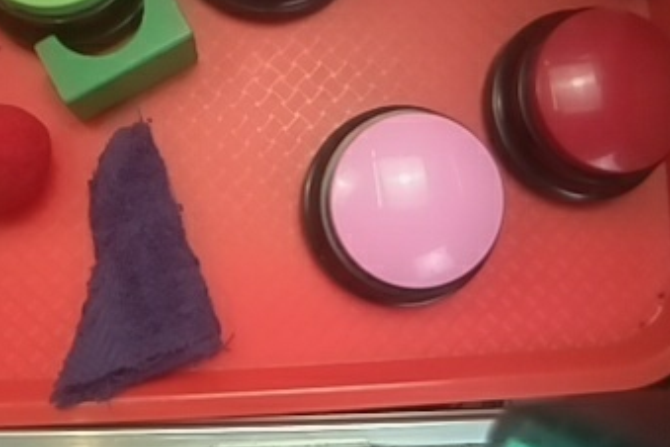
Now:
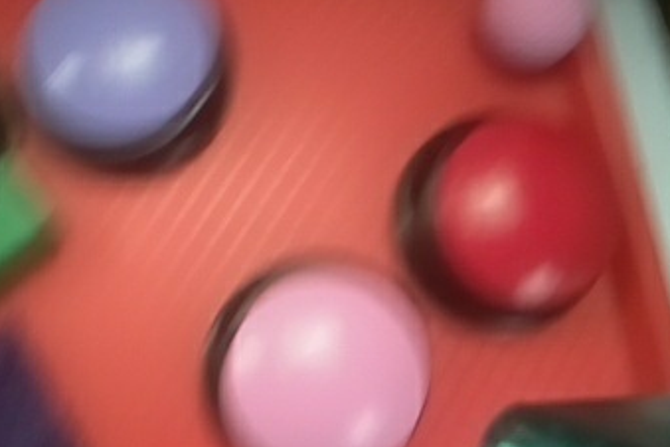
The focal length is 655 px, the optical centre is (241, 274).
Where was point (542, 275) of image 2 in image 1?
[614, 152]
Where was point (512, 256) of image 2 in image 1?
[590, 131]
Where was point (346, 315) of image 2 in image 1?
[437, 156]
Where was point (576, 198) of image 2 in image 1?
[650, 88]
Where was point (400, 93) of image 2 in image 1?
out of view
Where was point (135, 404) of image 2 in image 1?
[234, 217]
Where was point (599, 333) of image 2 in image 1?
[648, 222]
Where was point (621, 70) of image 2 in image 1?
out of view
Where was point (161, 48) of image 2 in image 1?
out of view
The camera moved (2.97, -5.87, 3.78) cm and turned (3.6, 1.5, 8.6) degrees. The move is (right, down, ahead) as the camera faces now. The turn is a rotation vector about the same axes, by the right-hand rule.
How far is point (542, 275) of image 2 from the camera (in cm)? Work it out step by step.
In image 1: (614, 152)
Lens distortion: too large to triangulate
Depth by eye: about 23.8 cm
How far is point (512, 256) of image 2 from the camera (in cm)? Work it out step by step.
In image 1: (590, 131)
Lens distortion: too large to triangulate
Depth by eye: about 23.7 cm
